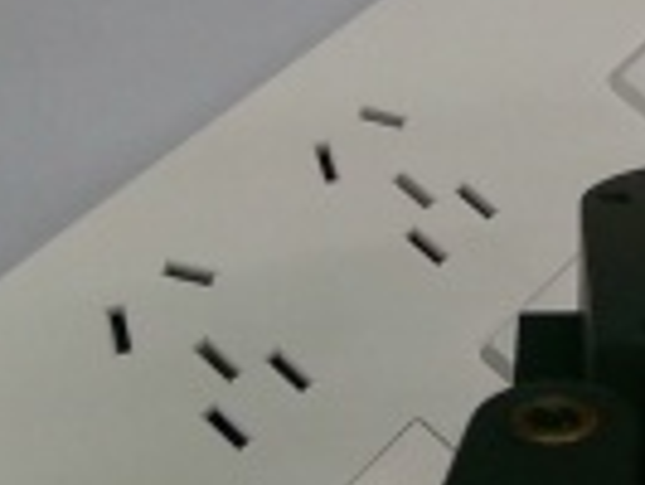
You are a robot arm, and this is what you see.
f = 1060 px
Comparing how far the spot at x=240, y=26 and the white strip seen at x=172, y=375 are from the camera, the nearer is the white strip seen at x=172, y=375.
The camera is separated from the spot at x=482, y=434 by seven centimetres.
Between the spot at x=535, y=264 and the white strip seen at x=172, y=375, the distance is six centimetres.
